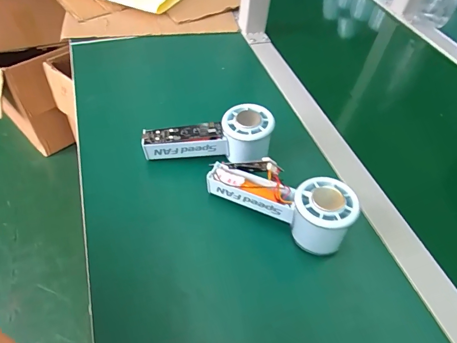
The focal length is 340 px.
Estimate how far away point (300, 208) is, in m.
0.327
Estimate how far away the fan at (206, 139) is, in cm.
40.5
